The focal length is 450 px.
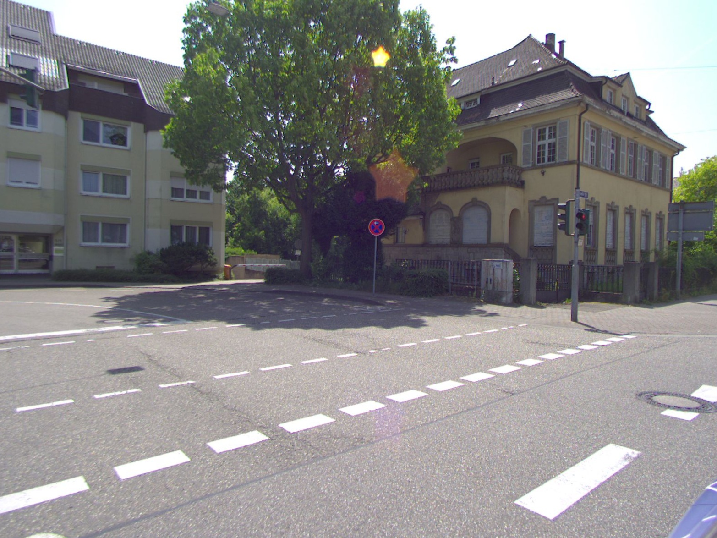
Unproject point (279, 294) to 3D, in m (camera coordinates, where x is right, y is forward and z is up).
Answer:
(-3.23, 18.53, -1.02)

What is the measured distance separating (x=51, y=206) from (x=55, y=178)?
145cm

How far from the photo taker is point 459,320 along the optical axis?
11.7 m

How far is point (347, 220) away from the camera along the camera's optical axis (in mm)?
19324

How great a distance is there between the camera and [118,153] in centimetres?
2587

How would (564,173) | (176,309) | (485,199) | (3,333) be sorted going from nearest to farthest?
1. (3,333)
2. (176,309)
3. (564,173)
4. (485,199)

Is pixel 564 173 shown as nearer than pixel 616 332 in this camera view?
No

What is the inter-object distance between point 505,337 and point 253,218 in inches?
1763

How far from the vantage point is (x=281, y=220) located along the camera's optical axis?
51.6 metres

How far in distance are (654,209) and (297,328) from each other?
86.1 ft

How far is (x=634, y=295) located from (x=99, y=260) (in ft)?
85.5

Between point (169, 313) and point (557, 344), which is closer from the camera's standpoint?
point (557, 344)

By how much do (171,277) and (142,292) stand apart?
466 centimetres

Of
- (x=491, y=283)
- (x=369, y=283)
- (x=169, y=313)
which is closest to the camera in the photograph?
(x=169, y=313)

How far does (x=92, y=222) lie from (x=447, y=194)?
1992 cm

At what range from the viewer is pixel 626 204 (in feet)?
82.1

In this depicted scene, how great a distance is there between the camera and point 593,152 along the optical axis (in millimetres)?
22716

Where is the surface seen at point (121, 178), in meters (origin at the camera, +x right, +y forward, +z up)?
(-13.78, 26.36, 5.10)

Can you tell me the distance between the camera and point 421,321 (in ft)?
38.0

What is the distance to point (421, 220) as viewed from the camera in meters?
27.0

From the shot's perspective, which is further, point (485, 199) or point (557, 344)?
point (485, 199)

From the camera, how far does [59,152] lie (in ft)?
76.5

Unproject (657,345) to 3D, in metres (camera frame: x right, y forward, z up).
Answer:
(5.64, 8.62, -1.39)
